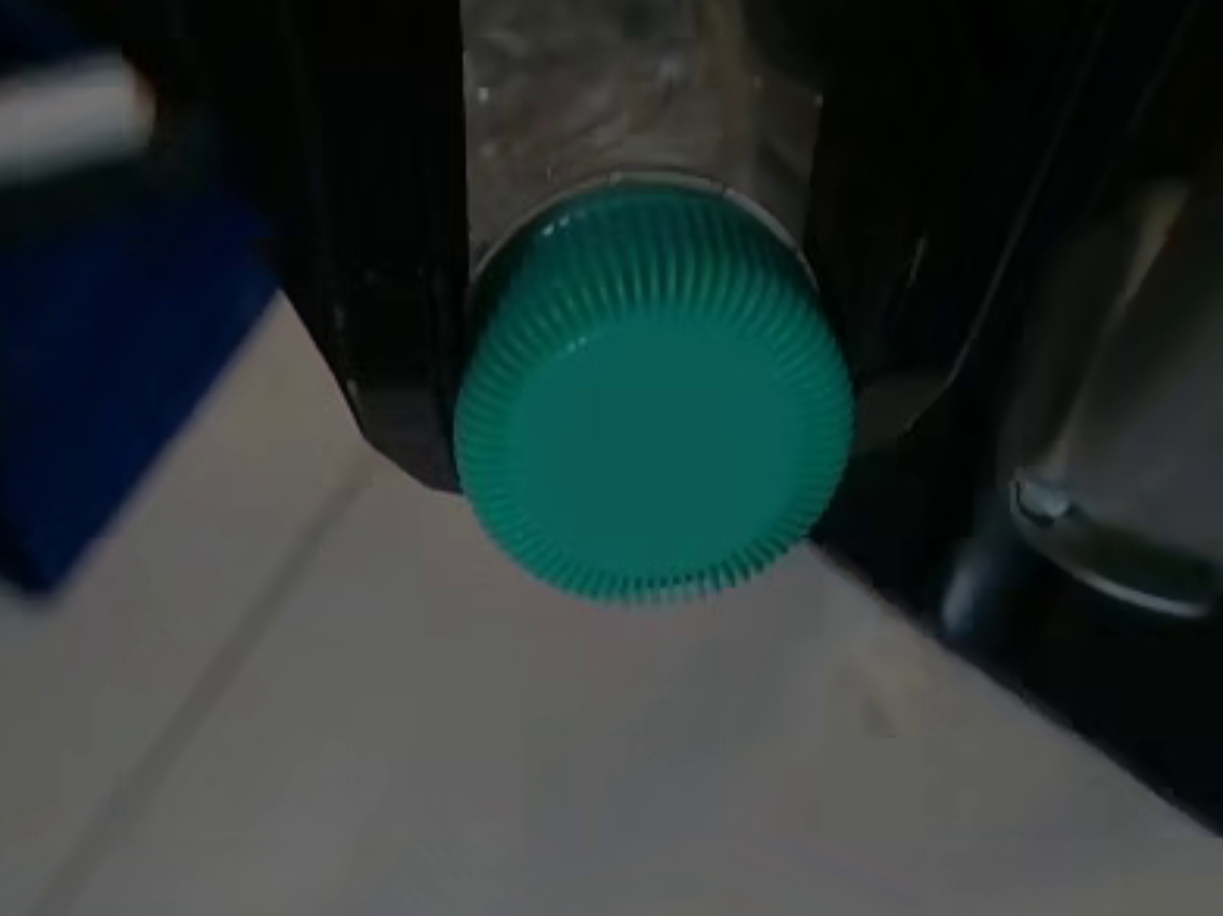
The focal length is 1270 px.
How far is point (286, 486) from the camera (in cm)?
50.3
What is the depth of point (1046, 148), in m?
0.069
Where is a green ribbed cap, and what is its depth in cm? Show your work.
Location: (658, 414)
Endpoints: (653, 186), (653, 598)
Apparent size = 598 - 186 = 412 px
True size ≈ 2.9 cm
Depth = focal length * true size / apparent size = 1270 * 2.9 / 412 = 8.9 cm
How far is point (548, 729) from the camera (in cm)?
48.1
